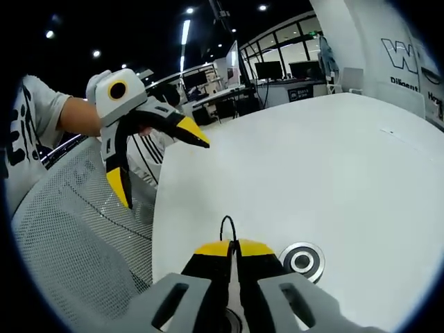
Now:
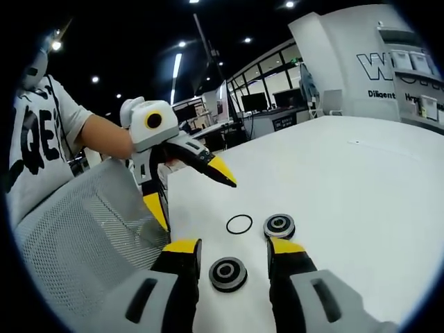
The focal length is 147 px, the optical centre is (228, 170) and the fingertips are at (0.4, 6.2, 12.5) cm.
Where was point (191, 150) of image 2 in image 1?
[160, 114]
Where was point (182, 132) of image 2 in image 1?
[153, 97]
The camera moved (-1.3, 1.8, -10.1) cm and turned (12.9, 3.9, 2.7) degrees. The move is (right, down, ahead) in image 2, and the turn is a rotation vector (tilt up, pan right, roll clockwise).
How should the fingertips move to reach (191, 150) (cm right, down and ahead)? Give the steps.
Match in image 1: (160, 114)
Lens distortion: too large to triangulate
Estimated depth ≈ 21.0 cm
Right of the camera ≈ -5.5 cm
Down from the camera ≈ -2.9 cm
Offset = (right, down, depth) - fingertips = (-5.5, -2.9, 21.0) - (0.4, 6.2, 12.5) = (-5.9, -9.1, 8.5) cm
Between the fingers? no
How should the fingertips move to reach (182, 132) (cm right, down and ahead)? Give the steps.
Match in image 1: (153, 97)
Lens distortion: too large to triangulate
Estimated depth ≈ 23.3 cm
Right of the camera ≈ -7.8 cm
Down from the camera ≈ -6.4 cm
Offset = (right, down, depth) - fingertips = (-7.8, -6.4, 23.3) - (0.4, 6.2, 12.5) = (-8.2, -12.6, 10.8) cm
Between the fingers? no
